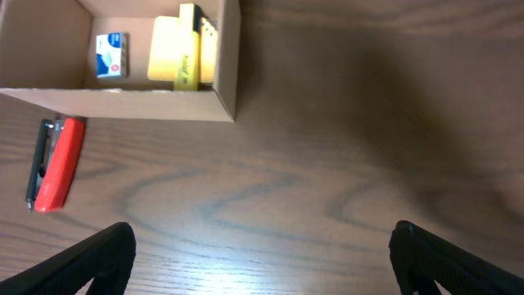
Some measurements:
Q: what depth is the stapler located at (60,134) at
(Unit: cm)
A: 28.7
Q: Should you shift left or right to be lined up with the stapler located at (60,134)?
A: left
